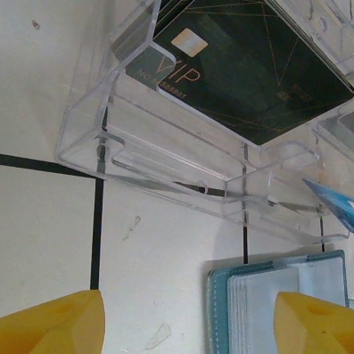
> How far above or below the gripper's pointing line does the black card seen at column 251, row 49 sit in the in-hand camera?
Up 58 mm.
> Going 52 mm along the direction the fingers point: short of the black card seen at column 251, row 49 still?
Yes.
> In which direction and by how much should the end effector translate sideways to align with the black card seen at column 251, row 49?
Right 24 mm.
